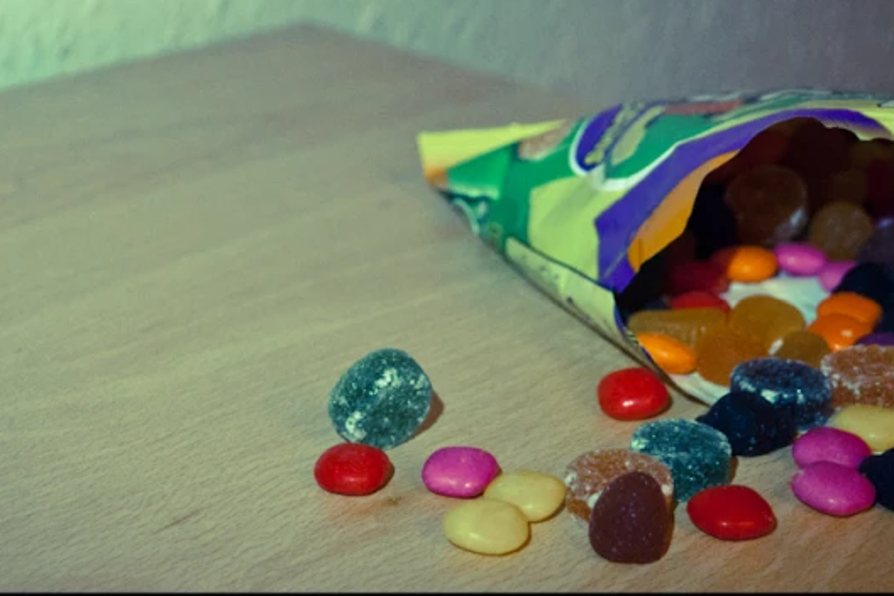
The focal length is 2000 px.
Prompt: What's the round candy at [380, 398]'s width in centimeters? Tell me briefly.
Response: 1.9 centimetres

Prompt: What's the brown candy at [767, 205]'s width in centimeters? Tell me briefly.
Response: 1.9 centimetres

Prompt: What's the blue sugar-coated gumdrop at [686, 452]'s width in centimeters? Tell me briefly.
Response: 1.9 centimetres

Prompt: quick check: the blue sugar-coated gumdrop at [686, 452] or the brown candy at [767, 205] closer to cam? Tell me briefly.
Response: Closer: the blue sugar-coated gumdrop

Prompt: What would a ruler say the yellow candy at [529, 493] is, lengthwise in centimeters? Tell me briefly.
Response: Somewhere around 1.4 centimetres.

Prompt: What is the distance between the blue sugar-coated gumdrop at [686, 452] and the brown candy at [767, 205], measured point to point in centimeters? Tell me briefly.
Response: The distance is about 11.4 centimetres.

